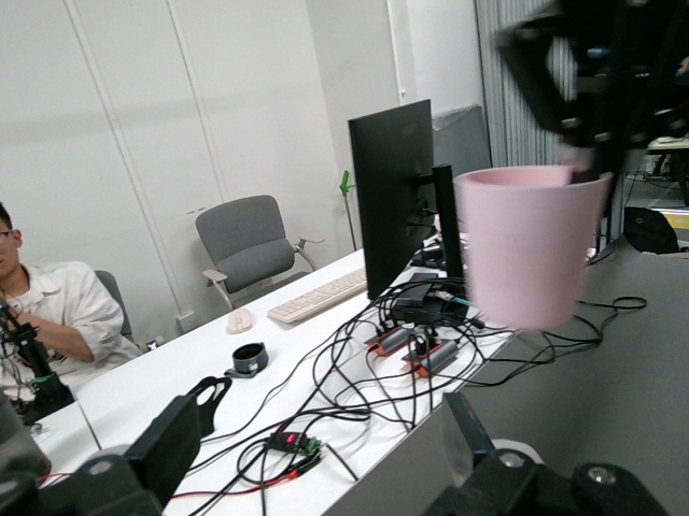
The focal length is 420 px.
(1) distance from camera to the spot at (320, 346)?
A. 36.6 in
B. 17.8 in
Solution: A. 36.6 in
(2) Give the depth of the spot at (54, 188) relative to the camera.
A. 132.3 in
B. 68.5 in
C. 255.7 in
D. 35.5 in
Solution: B. 68.5 in
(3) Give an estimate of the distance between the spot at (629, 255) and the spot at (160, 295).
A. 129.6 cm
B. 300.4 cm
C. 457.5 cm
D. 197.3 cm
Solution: D. 197.3 cm
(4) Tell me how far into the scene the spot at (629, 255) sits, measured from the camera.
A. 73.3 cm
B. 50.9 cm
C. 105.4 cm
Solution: C. 105.4 cm
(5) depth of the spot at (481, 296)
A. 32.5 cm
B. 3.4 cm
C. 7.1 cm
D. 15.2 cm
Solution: A. 32.5 cm
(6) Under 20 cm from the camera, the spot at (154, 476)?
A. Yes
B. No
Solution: A. Yes
